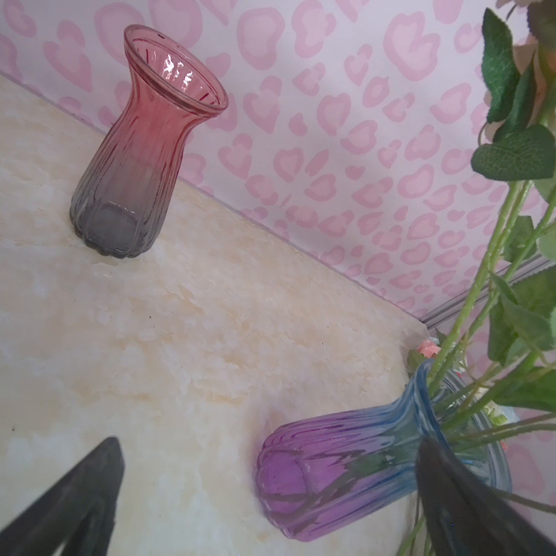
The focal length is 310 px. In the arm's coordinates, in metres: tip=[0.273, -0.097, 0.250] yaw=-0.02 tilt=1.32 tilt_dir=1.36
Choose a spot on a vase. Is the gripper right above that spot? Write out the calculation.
Vase: pixel (125, 188)
Going straight down, the gripper lands at: (63, 553)
Gap right in the image ≈ -0.076 m (as if seen from straight overhead; perspective puts the point's pixel right of the landing spot)
Gap up in the image ≈ 0.270 m
Image right, in the arm's axes = (cos(yaw), sin(yaw)) = (cos(-0.02), sin(-0.02)) = (1.000, -0.020)
Image up, in the arm's axes = (-sin(yaw), cos(yaw)) = (0.020, 1.000)
Move = gap right * image right + gap up * image up = -0.076 * (1.000, -0.020) + 0.270 * (0.020, 1.000) = (-0.071, 0.272) m
New position = tip + move = (0.273, -0.097) + (-0.071, 0.272) = (0.202, 0.175) m
Distance to move = sqrt((-0.071)^2 + 0.272^2) = 0.281 m
Lined up (within 0.02 m)? 0.281 >= 0.02, so no
